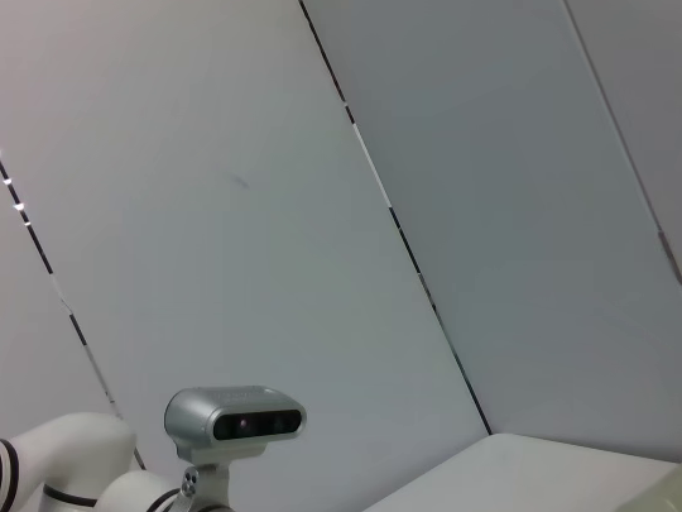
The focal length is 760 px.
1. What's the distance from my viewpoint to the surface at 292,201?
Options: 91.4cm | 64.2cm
91.4cm
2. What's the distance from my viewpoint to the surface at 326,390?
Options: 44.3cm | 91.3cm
91.3cm
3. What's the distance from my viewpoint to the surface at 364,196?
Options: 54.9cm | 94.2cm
94.2cm
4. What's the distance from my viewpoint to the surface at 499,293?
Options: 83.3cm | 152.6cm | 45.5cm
83.3cm
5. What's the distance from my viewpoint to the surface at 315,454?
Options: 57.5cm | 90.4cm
90.4cm
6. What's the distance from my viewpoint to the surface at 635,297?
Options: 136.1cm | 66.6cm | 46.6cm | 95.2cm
66.6cm
